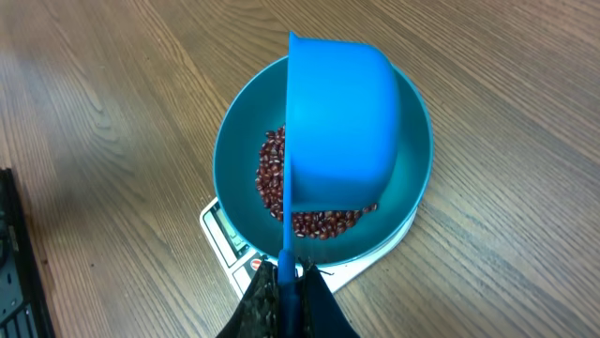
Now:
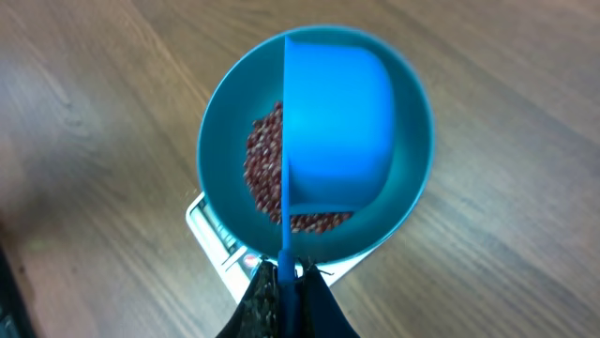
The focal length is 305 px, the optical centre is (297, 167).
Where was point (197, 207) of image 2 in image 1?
[210, 210]
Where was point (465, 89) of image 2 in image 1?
[472, 109]
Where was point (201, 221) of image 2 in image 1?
[213, 224]
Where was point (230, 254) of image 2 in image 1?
[238, 257]
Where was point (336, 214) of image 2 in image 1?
[339, 221]
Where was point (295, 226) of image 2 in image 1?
[300, 232]
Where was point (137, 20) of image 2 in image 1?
[168, 36]
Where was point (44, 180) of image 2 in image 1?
[73, 179]
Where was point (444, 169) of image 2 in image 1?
[449, 185]
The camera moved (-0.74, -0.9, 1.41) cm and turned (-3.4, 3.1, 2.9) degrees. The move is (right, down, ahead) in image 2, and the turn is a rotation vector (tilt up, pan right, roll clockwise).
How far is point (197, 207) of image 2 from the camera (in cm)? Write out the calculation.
Match in image 1: (210, 210)
Lens distortion: small
With the camera's turn undone = (210, 210) rotated by (3.4, -3.1, -2.9) degrees = (194, 197)
Parallax in y = 197 - 207 = -10 px
Pixels from centre = 197 - 167 = 30 px
Depth = (focal length × move down - pixels from centre × move ahead) / parallax = (305 × (-0.9) - 30 × 1.41) / (-10) = (-274.5 - 42.3) / (-10) = -316.8 / (-10) = 31.7 cm
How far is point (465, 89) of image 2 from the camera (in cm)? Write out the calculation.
Match in image 1: (472, 109)
Lens distortion: small
With the camera's turn undone = (472, 109) rotated by (3.4, -3.1, -2.9) degrees = (449, 84)
Parallax in x = 449 - 465 = -16 px
Pixels from centre = 449 - 297 = 152 px
Depth = (focal length × move right - pixels from centre × move ahead) / parallax = (305 × (-0.74) - 152 × 1.41) / (-16) = (-225.7 - 214.32) / (-16) = -440.02 / (-16) = 27.5 cm
